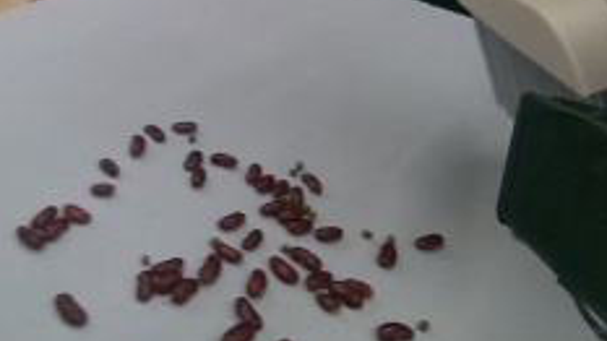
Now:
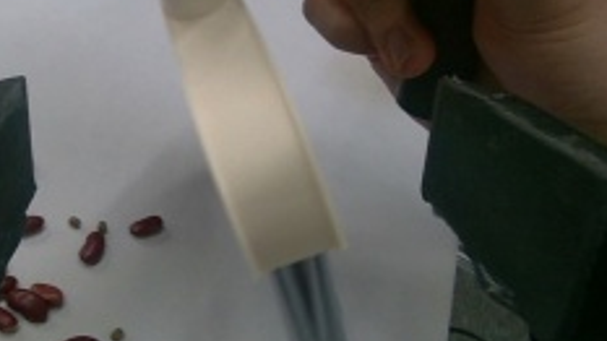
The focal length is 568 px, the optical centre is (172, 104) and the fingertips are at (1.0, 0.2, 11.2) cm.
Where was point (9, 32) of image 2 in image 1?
[278, 76]
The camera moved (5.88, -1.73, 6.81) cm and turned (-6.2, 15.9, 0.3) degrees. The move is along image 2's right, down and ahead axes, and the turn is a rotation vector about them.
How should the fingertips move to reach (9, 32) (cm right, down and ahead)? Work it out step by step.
Match in image 1: (278, 76)
Lens distortion: small
Corrected for the turn = (278, 76) rotated by (6.2, -15.9, -0.3) degrees = (119, 14)
Parallax in x = 119 − 9 = 110 px
Pixels from centre = 119 − 172 = -53 px
Depth = (focal length × move right − pixels from centre × move ahead) / parallax = (568 × 5.88 − (-53) × 6.81) / 110 = (3339.84 − (-360.93)) / 110 = 3700.77 / 110 = 33.6 cm
Right of the camera = (x − centre x) × depth / focal length = (9 − 172) × 33.6 / 568 = -9.6 cm
Down from the camera = (y − centre y) × depth / focal length = (32 − 104) × 33.6 / 568 = -4.3 cm
From the fingertips = (right, down, depth) − fingertips = (-9.6, -4.3, 33.6) − (1.0, 0.2, 11.2) = (-10.6, -4.5, 22.4) cm
Would the fingertips close on that exact spot? no
